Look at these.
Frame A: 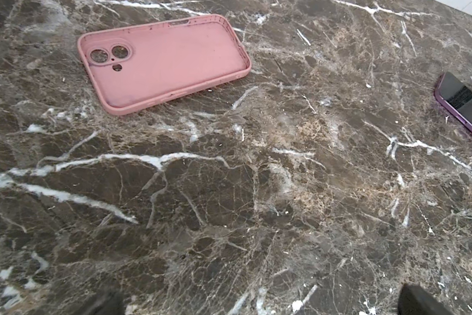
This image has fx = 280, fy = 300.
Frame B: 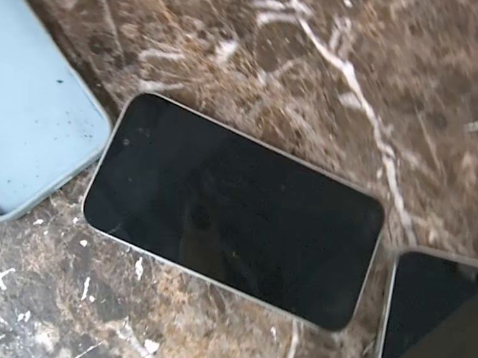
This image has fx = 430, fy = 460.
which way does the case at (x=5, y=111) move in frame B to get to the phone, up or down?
Down.
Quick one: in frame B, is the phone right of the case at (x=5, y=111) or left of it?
Right.
